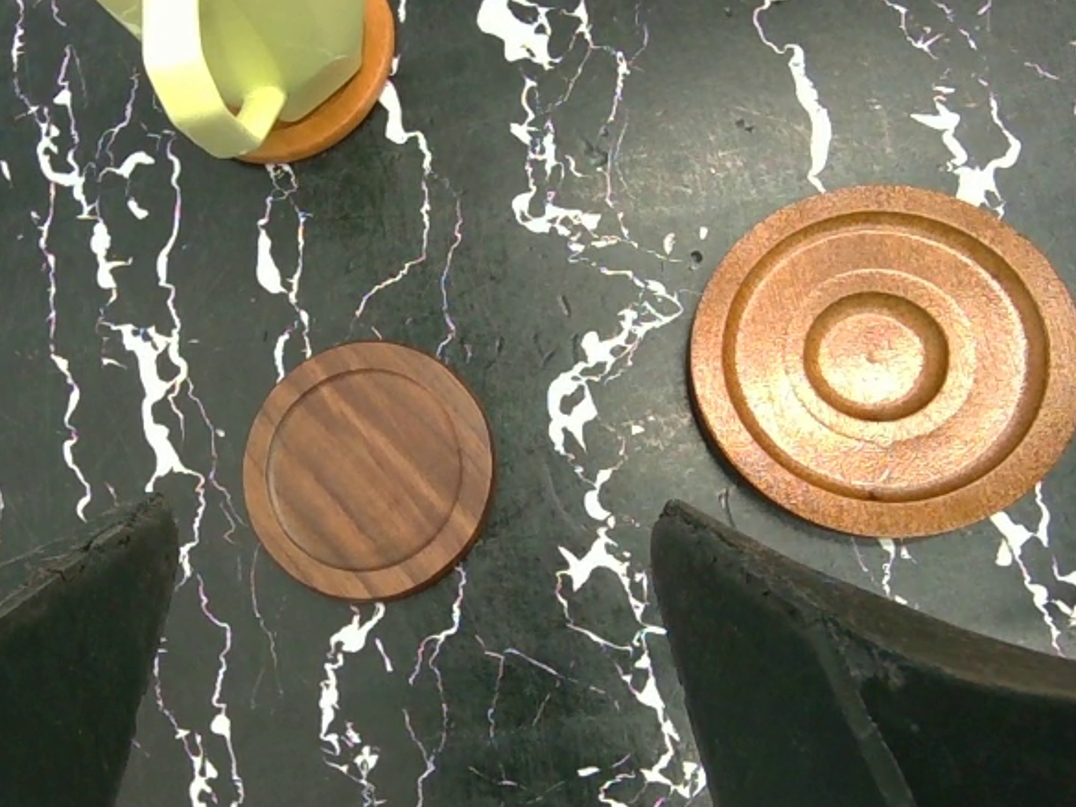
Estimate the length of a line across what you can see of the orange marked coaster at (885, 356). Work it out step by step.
Real size ≈ 10.8 cm
Edges: (888, 187), (888, 535)
Apparent size = 535 - 187 = 348 px
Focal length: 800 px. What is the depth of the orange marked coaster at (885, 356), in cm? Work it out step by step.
Distance from the camera = focal length · real size / apparent size = 800 · 10.8 / 348 = 24.8 cm
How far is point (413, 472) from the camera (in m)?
0.269
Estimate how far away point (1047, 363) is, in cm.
22.9
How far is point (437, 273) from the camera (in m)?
0.286
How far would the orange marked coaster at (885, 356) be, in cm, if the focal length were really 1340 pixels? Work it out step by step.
Distance from the camera = focal length · real size / apparent size = 1340 · 10.8 / 348 = 41.6 cm
